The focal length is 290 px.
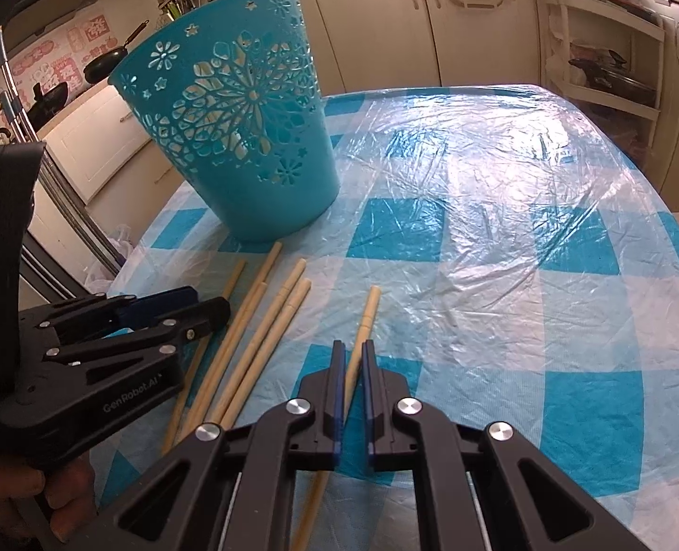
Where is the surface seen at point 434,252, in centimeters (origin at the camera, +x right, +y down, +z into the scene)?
(5.3, -1.3, 15.5)

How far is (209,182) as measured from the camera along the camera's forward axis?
160mm

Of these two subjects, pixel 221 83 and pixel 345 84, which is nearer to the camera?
pixel 221 83

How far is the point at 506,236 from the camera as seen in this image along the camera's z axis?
146mm

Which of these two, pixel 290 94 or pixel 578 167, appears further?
pixel 578 167

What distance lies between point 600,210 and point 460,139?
134 millimetres

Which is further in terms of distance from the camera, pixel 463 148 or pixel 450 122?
pixel 450 122

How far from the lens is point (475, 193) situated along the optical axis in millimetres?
174

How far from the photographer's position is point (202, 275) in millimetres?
204

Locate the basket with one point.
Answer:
(241, 128)

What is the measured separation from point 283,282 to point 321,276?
0.025m

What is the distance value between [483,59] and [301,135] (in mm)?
959

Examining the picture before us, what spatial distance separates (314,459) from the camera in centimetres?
6.4

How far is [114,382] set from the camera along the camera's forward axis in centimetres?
6.9

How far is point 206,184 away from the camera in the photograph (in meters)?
0.163

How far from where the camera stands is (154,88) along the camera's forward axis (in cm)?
10.3

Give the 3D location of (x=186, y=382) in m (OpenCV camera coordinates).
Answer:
(-0.090, 0.062, 0.145)

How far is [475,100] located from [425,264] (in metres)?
0.250
